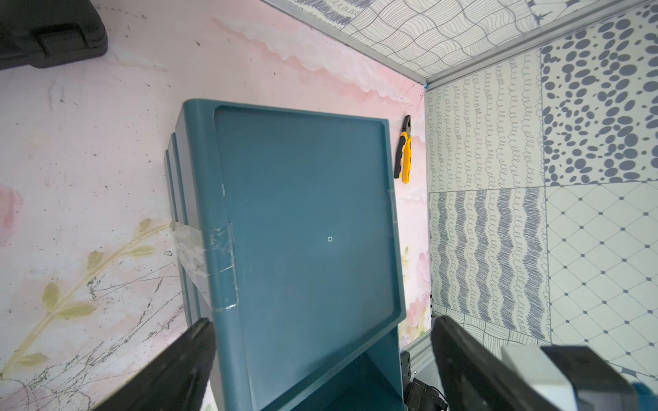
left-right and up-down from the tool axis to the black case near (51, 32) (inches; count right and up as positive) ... -9.9, 4.8
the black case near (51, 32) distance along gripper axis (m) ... 0.192
